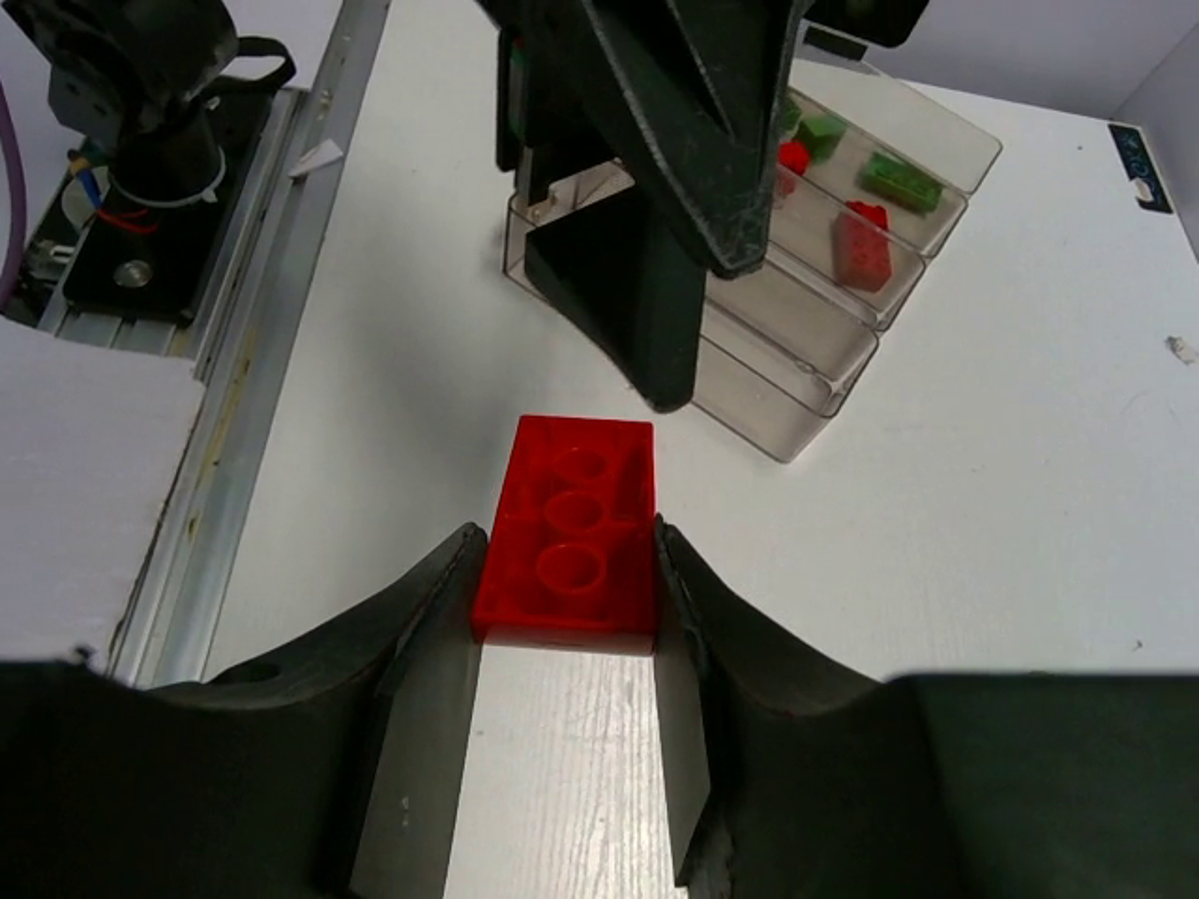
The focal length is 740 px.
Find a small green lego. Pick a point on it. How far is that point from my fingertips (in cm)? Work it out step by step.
Where the fingertips would meet: at (569, 542), depth ≈ 14.9 cm
Small green lego: at (885, 176), depth ≈ 56.1 cm
Ahead = object depth − fingertip depth = 56.1 − 14.9 = 41.2 cm
Right of the fingertips ≈ 22.6 cm
Down from the fingertips ≈ -23.5 cm
Total distance = √(ahead² + right² + down²) = √(41.2² + 22.6² + (-23.5)²) = 52.5 cm
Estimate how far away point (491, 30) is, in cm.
59.6
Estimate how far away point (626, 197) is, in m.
0.237
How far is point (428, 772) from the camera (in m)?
0.099
